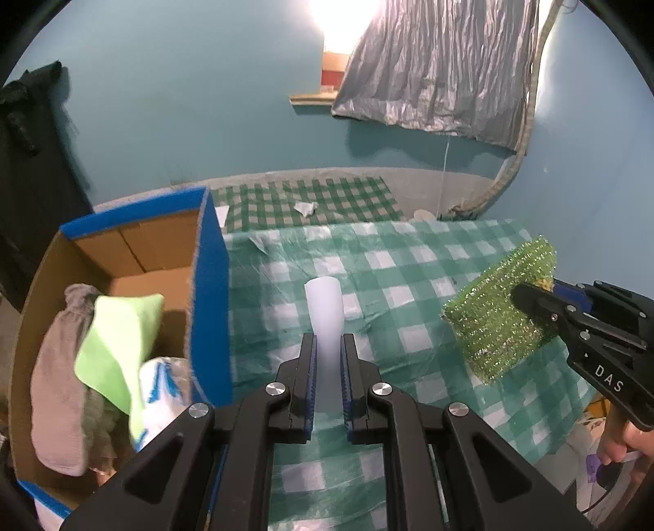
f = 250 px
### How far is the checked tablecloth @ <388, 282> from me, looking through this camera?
That's 30.1 cm.

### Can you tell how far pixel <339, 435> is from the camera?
Looks like 19.1 cm.

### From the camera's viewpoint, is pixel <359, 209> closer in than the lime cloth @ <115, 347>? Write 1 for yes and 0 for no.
0

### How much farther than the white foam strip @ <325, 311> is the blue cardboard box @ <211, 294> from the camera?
The gap is 5.6 cm.

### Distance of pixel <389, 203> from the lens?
Roughly 92.8 cm from the viewpoint.

